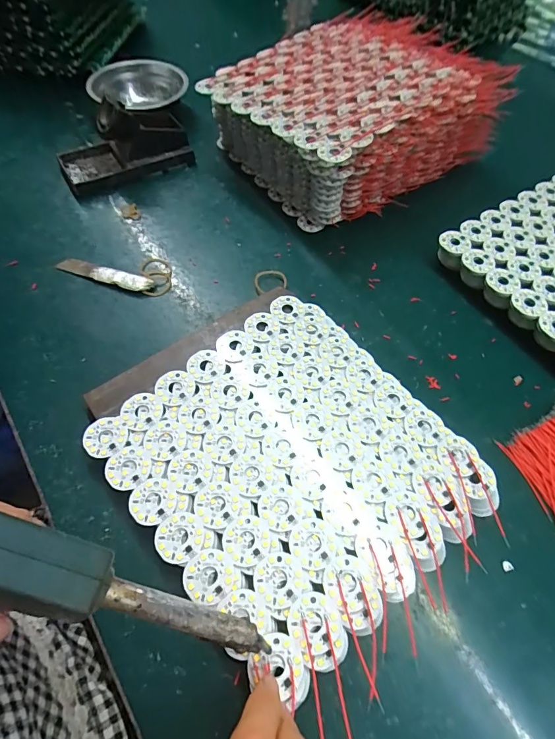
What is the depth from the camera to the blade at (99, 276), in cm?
39.1
